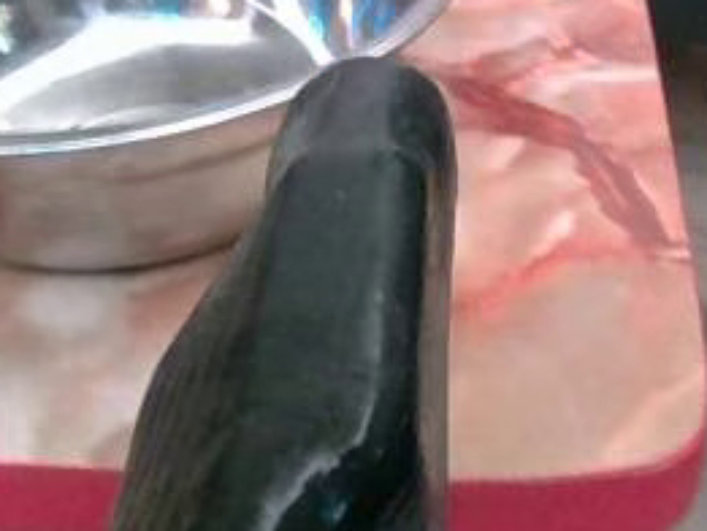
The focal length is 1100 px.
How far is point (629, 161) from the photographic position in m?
0.250

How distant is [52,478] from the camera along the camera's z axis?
192 millimetres

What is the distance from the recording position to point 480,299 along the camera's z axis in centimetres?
21.5

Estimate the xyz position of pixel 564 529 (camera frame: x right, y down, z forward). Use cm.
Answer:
(3.5, 4.4, 18.4)

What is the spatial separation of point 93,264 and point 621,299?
0.341 feet

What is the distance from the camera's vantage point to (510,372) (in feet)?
0.650

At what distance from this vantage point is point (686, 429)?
18.4 centimetres

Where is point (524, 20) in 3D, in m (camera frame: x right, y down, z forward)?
(0.049, -0.071, 0.310)

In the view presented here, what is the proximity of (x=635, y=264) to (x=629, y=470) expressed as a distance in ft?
0.178

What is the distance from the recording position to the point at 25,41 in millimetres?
276

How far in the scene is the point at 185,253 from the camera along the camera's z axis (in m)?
0.225

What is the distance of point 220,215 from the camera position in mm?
215

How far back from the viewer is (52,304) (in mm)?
223

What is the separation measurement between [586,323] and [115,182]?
0.090 m

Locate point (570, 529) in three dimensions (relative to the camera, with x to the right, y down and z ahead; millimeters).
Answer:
(36, 44, 184)

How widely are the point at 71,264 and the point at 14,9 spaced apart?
86 millimetres
